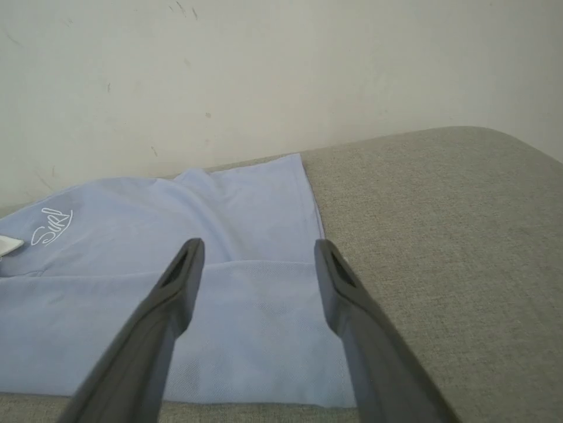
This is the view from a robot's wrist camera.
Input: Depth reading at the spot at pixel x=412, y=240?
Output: ~0.248 m
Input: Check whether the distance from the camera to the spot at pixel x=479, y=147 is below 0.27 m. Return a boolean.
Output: false
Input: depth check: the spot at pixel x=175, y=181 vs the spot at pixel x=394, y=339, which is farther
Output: the spot at pixel x=175, y=181
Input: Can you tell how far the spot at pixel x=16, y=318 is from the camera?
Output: ~0.225 m
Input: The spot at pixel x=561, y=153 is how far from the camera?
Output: ~0.606 m
